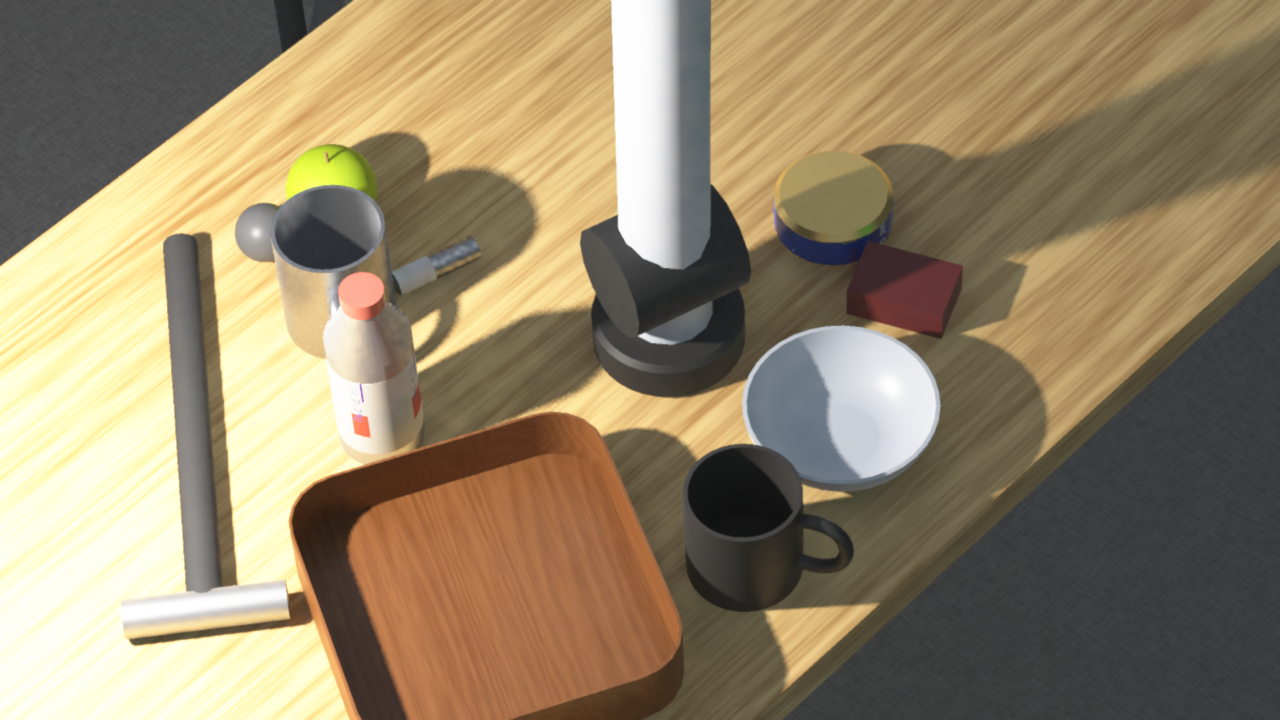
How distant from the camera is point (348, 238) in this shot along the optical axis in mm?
2763

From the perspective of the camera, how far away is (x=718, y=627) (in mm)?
2604

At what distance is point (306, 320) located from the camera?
8.934 feet

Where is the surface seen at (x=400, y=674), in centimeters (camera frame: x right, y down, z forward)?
(-15.8, 20.8, 258.6)

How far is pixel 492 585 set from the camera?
262.7cm

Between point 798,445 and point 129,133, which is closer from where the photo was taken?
point 798,445

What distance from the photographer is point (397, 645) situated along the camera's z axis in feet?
8.531

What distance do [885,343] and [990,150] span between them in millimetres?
224

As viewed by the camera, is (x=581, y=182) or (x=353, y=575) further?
(x=581, y=182)

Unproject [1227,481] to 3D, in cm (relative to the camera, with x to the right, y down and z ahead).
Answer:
(55.5, 11.5, 370.1)

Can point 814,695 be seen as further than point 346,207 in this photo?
Yes

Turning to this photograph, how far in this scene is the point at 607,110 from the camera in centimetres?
288.4

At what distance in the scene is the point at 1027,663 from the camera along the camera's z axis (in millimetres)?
3585

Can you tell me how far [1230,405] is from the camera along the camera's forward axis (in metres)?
3.755

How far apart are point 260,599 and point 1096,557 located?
4.110 ft

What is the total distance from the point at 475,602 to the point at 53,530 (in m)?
0.298

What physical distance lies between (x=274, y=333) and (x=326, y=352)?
155 mm
